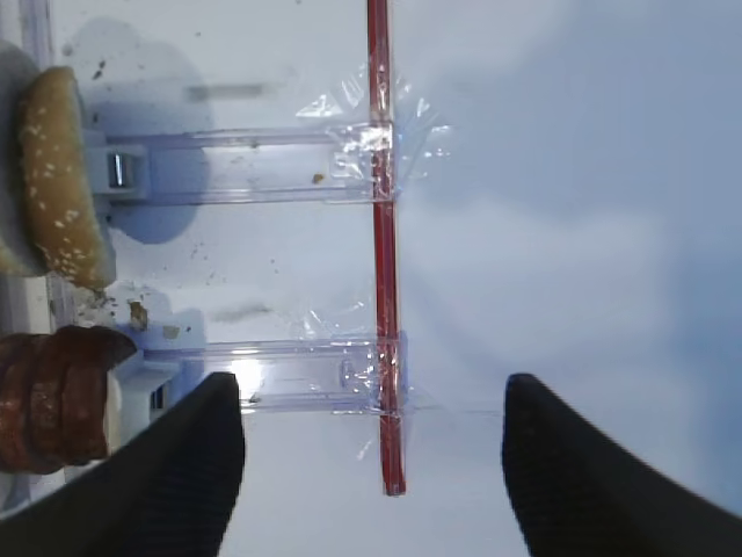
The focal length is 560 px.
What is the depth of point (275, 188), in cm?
28.2
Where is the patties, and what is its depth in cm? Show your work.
Position in the image: (51, 395)
Endpoints: (68, 326), (68, 465)
Span in the image = 465 − 326 = 139 px
True span ≈ 6.0 cm
Distance = focal length × true span ÷ span in the image = 560 × 6.0 ÷ 139 = 24.2 cm
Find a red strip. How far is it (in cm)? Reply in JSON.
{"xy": [383, 231], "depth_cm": 28.4}
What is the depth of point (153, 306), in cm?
29.0
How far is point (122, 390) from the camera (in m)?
0.246
